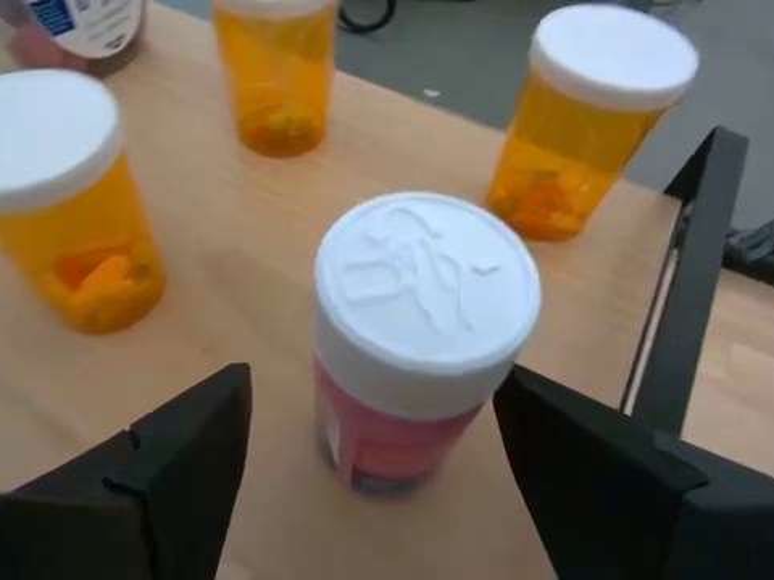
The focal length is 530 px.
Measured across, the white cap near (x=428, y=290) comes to 0.035 meters.
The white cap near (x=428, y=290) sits 0.084 meters from the camera.
